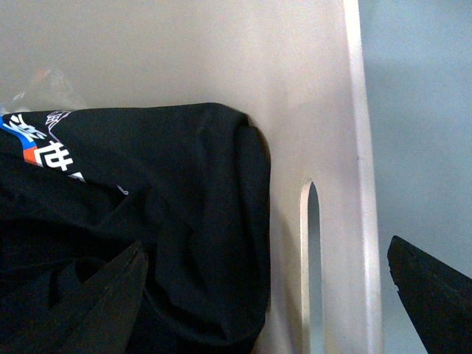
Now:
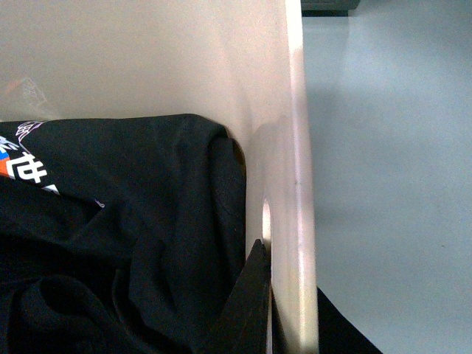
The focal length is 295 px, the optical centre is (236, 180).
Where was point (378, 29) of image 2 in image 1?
out of view
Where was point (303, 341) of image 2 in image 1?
on the gripper
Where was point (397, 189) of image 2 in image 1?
[442, 155]
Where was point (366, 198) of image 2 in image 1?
[405, 164]
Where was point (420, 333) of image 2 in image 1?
hidden
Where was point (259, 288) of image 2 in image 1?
on the gripper
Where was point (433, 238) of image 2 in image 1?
out of view
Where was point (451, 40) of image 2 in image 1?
out of view
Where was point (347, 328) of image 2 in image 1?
on the gripper
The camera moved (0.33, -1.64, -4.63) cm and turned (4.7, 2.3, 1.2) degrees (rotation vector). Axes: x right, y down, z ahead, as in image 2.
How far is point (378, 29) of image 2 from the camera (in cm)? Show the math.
Same point in image 1: out of view, so can't triangulate
Depth by eye ~ 39.1 cm
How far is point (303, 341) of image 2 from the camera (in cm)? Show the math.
Same point in image 1: it moves with the camera, so can't triangulate
Depth by eye ~ 6.1 cm
